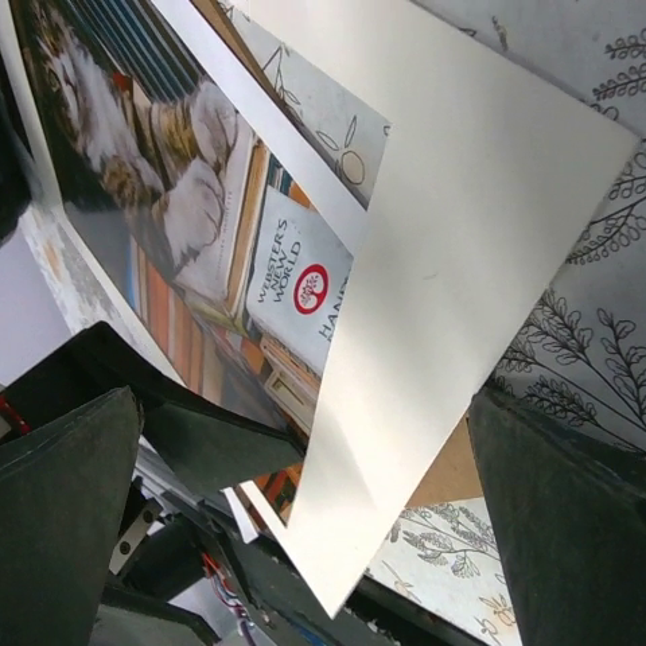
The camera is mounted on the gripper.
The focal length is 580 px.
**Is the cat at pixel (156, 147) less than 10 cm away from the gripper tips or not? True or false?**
false

